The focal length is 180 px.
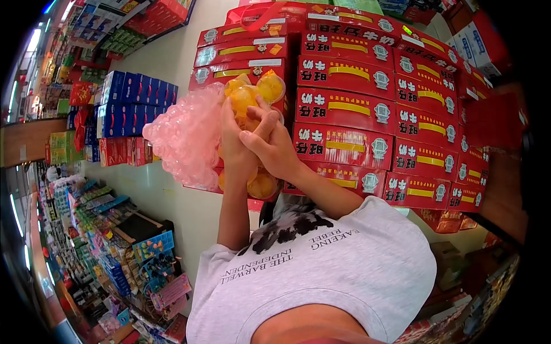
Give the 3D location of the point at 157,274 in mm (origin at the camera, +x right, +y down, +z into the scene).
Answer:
(-1199, 1151, 1440)

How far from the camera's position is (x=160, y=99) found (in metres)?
1.45

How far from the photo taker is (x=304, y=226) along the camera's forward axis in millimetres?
334

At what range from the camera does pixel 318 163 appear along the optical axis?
0.43 metres

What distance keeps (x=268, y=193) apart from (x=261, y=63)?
313 millimetres

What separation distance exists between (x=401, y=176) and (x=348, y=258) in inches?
12.80

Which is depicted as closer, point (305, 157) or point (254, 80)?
point (254, 80)

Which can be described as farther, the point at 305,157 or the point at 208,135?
the point at 305,157

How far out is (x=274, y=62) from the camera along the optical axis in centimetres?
36.1

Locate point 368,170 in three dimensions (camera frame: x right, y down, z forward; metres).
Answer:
(0.264, -0.001, 0.396)

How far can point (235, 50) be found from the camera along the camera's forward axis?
380 millimetres

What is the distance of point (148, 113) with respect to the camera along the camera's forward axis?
134.4 centimetres

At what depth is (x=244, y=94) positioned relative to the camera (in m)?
0.32

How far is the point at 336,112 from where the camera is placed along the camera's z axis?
392mm

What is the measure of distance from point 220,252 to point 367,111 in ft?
1.58

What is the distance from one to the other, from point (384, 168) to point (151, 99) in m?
1.82

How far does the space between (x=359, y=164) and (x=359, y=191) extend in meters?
0.07

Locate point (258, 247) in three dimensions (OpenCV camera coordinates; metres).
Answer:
(-0.014, 0.154, 0.327)

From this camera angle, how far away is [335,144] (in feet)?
1.33

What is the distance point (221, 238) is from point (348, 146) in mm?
368
